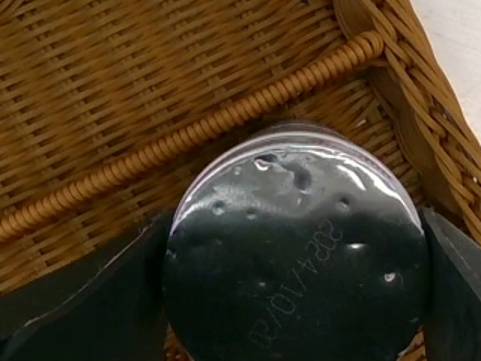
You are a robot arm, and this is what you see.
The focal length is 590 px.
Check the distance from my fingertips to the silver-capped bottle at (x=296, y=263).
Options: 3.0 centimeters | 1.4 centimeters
3.0 centimeters
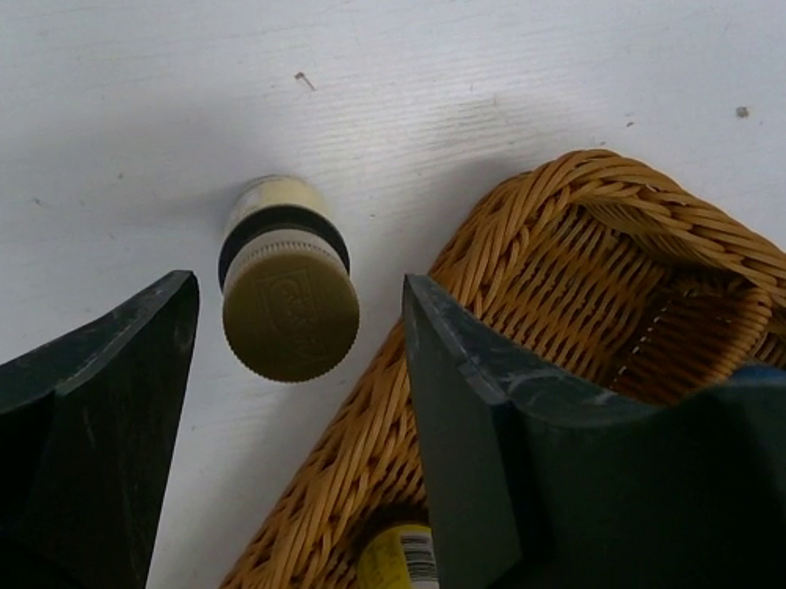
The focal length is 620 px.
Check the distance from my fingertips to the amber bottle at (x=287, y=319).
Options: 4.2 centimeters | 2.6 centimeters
2.6 centimeters
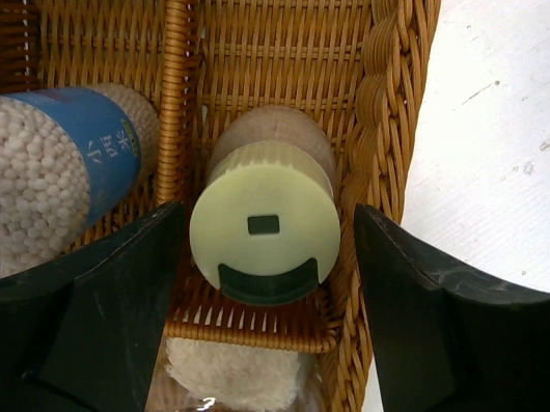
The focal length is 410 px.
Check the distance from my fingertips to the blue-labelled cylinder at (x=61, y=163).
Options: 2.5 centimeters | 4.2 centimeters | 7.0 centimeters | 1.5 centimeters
7.0 centimeters
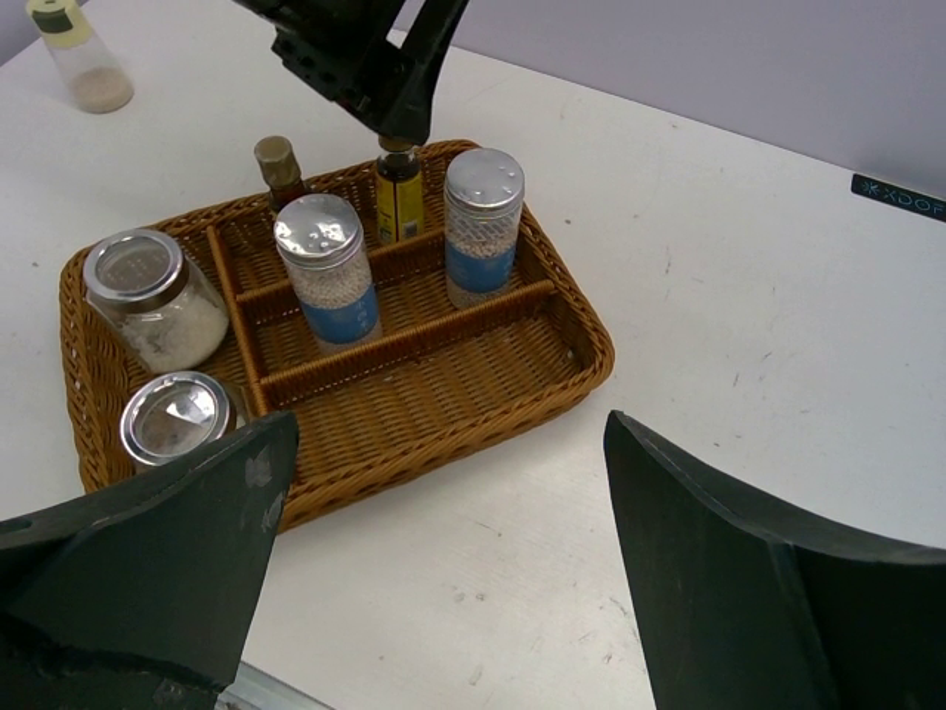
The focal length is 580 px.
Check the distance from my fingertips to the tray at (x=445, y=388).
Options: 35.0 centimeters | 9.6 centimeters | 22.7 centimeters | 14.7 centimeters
35.0 centimeters
